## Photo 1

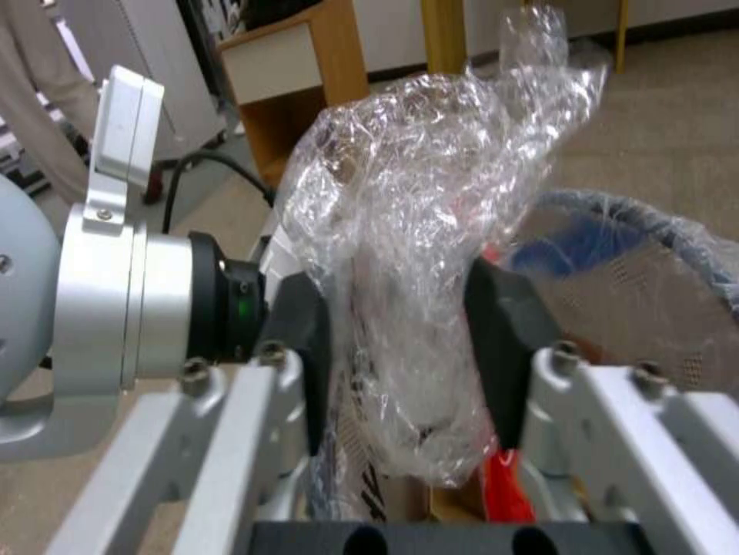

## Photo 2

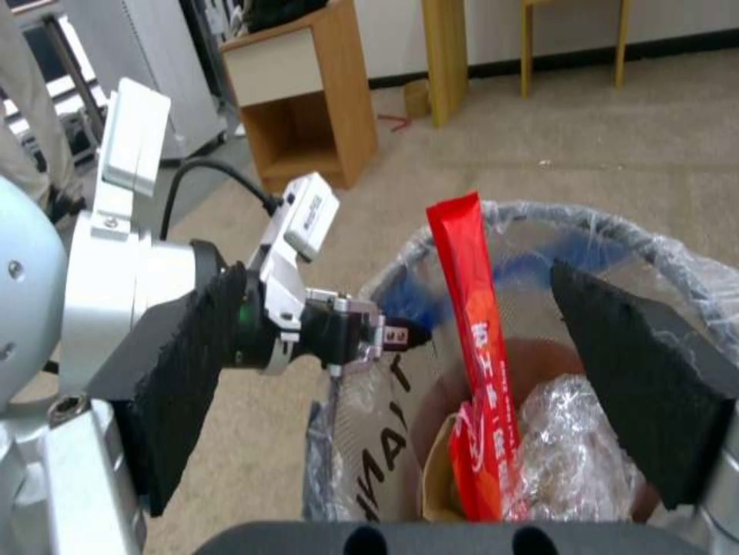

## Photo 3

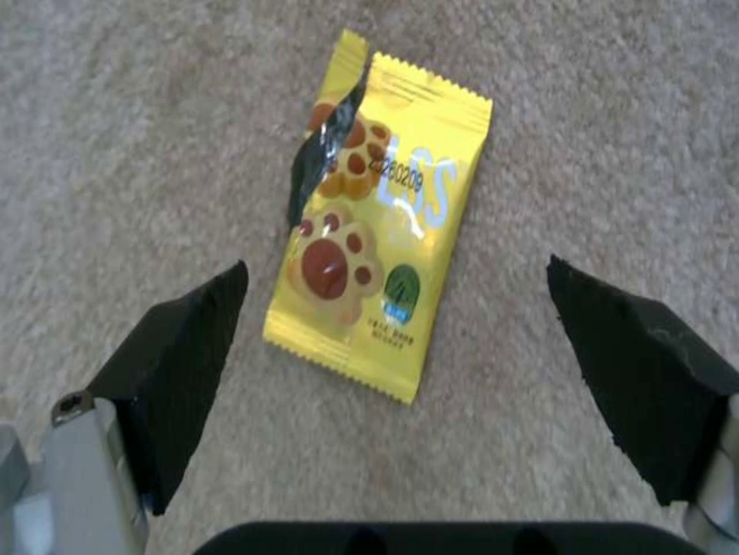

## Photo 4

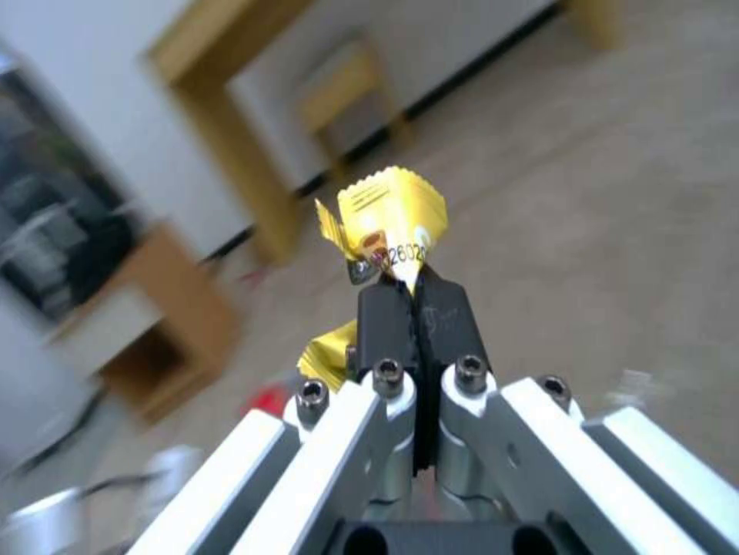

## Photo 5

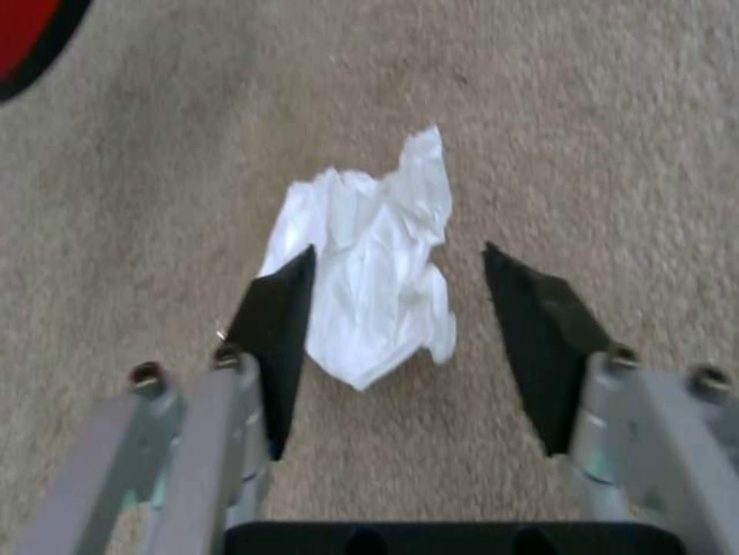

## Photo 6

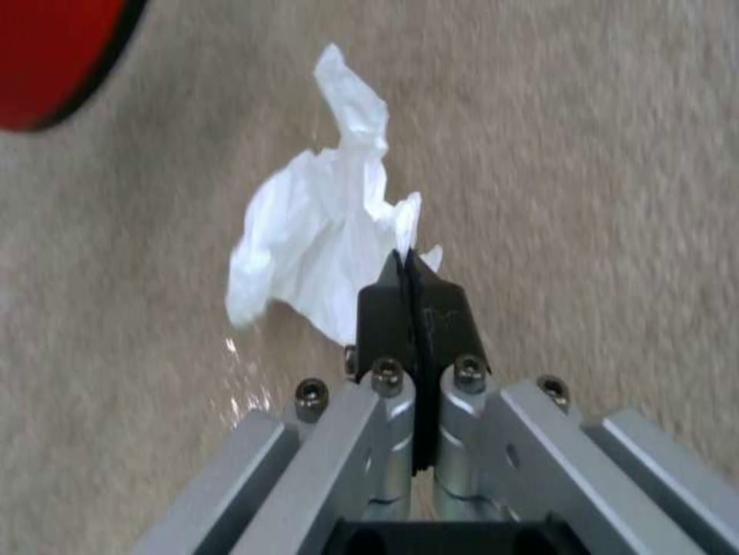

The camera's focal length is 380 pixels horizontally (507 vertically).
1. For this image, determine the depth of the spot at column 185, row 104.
27 centimeters
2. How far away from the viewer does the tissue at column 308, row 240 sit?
17 centimeters
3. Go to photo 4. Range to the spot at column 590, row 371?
65 centimeters
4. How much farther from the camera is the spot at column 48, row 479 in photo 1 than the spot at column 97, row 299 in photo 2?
61 centimeters
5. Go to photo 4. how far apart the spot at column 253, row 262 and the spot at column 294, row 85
70 centimeters
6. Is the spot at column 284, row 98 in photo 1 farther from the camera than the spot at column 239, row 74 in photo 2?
yep
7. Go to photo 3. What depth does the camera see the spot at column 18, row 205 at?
14 centimeters
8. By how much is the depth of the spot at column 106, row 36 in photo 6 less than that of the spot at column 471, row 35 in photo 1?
163 centimeters
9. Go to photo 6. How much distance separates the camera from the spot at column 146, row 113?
29 centimeters
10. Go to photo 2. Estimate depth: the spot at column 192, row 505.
69 centimeters
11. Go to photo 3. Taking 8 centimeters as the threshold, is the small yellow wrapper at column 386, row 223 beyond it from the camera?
yep
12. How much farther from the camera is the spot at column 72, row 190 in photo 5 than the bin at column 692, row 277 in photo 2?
6 centimeters
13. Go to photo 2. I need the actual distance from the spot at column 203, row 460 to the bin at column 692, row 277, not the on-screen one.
79 centimeters
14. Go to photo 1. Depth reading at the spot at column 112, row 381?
19 centimeters
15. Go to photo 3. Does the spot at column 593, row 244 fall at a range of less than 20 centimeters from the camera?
yep
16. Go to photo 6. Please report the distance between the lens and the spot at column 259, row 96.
25 centimeters
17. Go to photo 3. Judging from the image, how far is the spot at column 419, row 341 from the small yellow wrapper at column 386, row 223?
3 centimeters
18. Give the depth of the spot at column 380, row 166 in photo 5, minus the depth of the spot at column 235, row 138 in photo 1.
-206 centimeters
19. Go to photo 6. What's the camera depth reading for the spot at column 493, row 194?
17 centimeters
